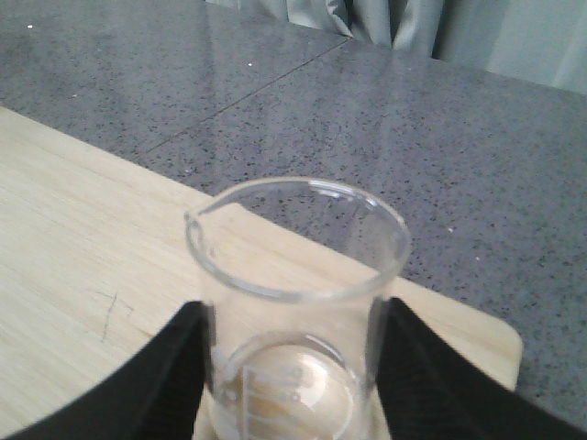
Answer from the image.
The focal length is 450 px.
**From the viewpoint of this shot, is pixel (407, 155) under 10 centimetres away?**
No

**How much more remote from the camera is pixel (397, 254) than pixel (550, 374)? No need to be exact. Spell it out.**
Five centimetres

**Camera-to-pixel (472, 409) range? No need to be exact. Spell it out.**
Seven centimetres

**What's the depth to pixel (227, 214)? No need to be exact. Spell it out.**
Eleven centimetres

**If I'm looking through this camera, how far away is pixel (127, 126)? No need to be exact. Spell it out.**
Twenty-nine centimetres

